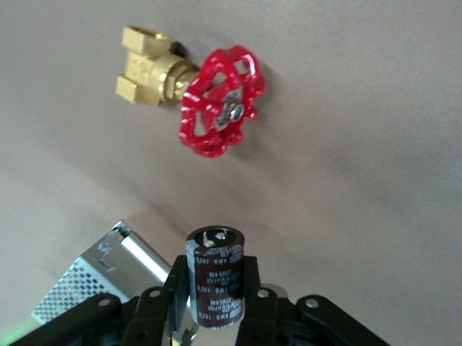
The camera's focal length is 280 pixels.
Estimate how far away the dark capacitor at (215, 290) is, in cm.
14.3
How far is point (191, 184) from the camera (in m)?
0.183
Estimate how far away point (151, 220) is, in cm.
20.6
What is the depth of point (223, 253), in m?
0.132
